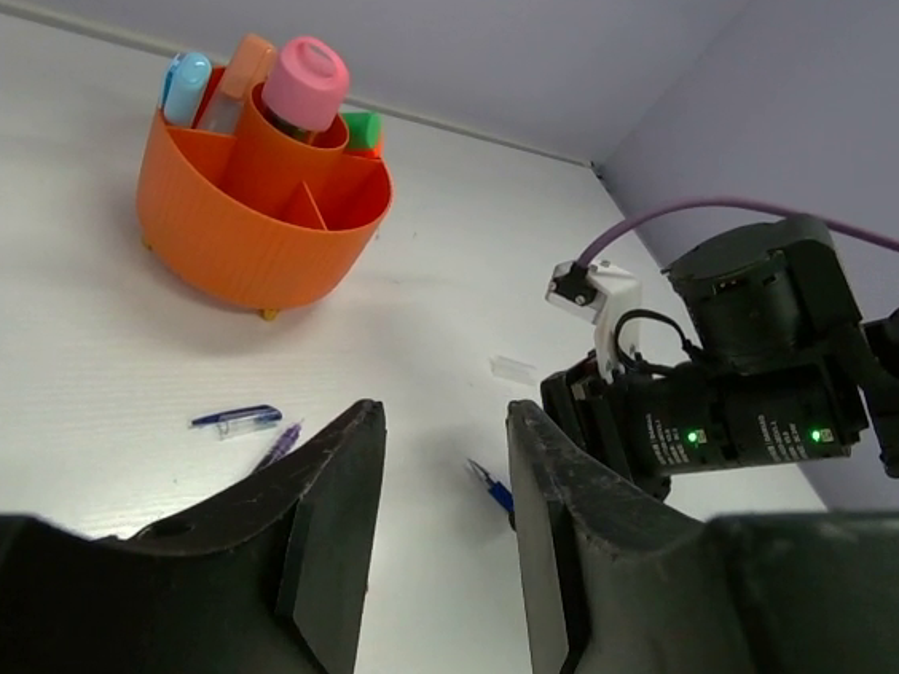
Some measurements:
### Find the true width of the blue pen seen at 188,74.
2.1 centimeters.

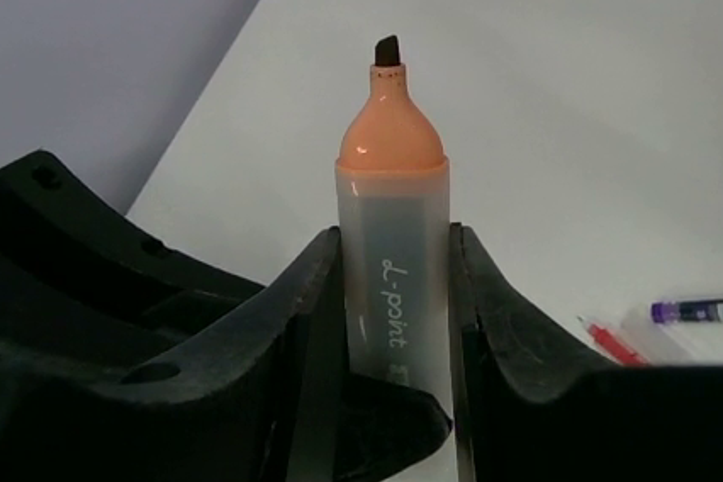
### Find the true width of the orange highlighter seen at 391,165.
2.3 centimeters.

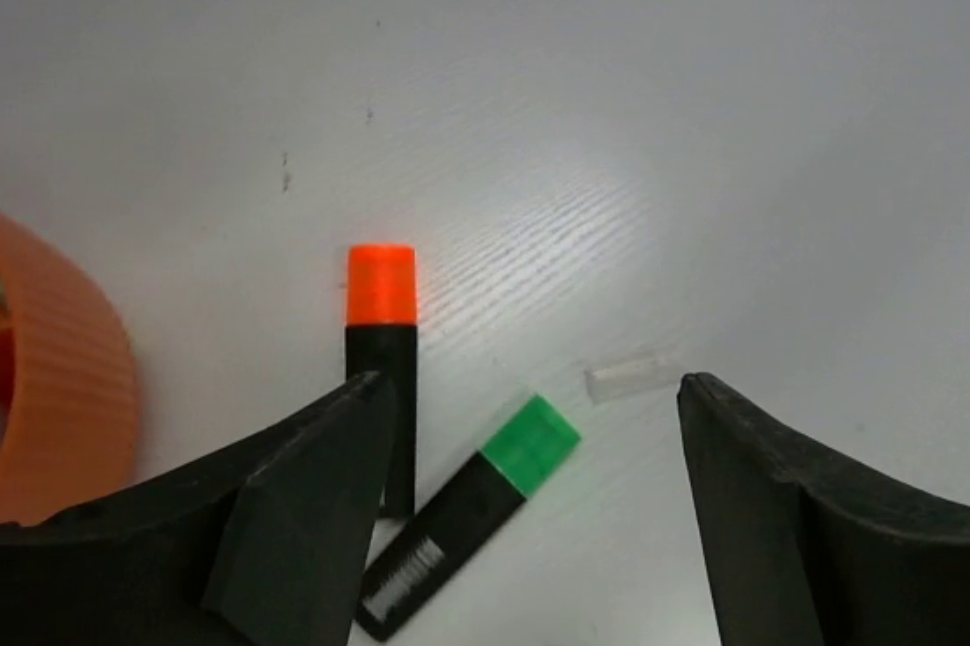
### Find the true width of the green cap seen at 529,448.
3.1 centimeters.

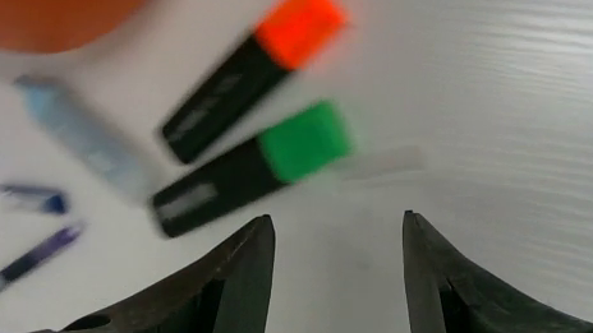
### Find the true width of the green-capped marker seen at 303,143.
2.4 centimeters.

